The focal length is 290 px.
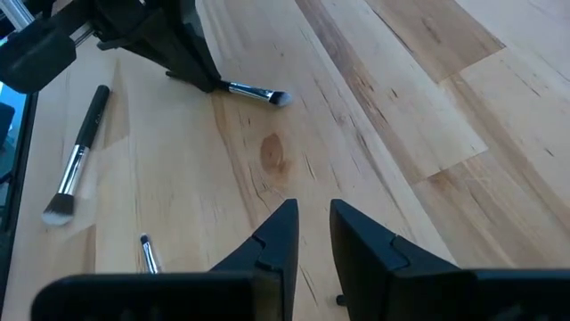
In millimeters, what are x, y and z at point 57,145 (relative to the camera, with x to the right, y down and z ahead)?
(-236, -15, 289)

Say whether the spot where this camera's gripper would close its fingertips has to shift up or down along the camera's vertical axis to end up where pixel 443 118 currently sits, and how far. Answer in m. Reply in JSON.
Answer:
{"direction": "up", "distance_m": 0.042}

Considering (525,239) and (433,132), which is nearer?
(525,239)

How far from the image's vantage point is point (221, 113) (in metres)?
0.226

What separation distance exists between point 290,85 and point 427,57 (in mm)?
92

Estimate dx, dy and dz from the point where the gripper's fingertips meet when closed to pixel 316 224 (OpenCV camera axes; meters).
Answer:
(0.004, 0.018, 0.055)

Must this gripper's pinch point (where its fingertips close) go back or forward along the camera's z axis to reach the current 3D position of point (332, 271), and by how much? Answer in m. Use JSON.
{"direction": "forward", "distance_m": 0.042}

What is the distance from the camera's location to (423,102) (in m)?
0.170

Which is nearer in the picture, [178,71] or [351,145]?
[351,145]

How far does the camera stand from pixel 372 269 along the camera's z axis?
67 mm

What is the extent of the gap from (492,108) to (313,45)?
127 mm

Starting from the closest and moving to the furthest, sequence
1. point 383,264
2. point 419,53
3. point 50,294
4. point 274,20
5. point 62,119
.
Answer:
1. point 50,294
2. point 383,264
3. point 419,53
4. point 274,20
5. point 62,119

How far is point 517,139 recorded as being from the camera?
0.476 feet

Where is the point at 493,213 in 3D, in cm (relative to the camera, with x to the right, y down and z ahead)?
(9.6, 2.5, 13.6)

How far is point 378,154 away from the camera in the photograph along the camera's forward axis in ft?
0.550

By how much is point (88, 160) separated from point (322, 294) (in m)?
0.241

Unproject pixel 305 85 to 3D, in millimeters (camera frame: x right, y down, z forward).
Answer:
(11, -54, 207)

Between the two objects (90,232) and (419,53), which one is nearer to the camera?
(419,53)

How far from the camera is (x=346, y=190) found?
16.6 cm

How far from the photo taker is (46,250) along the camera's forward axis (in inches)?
9.25

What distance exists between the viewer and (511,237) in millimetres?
130

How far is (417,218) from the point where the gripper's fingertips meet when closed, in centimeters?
6.7

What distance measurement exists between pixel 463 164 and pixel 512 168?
0.83 inches

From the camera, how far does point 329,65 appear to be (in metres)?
0.206

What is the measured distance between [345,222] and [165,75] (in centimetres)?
25.0

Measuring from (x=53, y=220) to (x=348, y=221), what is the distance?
0.859ft

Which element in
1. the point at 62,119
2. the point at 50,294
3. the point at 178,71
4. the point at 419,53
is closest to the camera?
the point at 50,294
